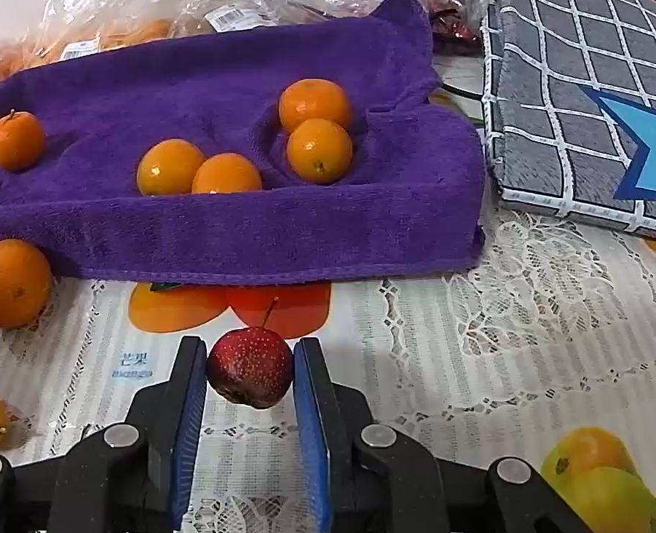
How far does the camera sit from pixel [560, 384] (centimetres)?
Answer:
Roughly 14.3 cm.
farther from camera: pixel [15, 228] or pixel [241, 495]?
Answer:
Pixel [15, 228] is deeper.
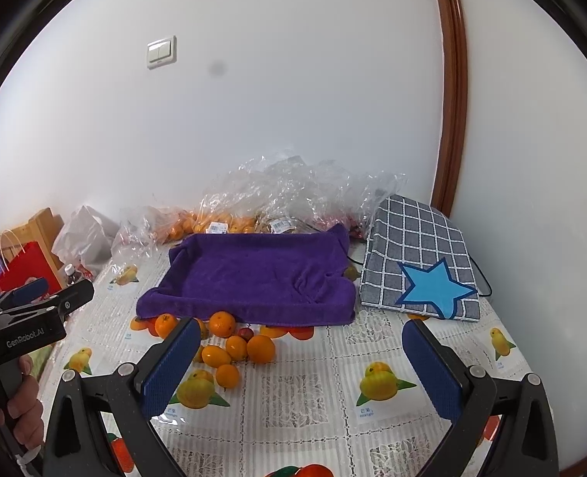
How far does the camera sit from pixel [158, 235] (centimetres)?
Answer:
Roughly 52.3 cm.
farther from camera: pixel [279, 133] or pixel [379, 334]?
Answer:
Pixel [279, 133] is deeper.
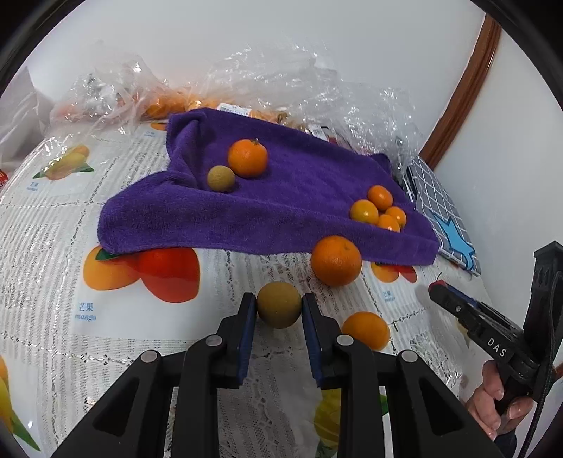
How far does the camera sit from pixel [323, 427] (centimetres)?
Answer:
Roughly 9.1 cm.
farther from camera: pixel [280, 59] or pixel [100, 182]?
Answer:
Pixel [280, 59] is deeper.
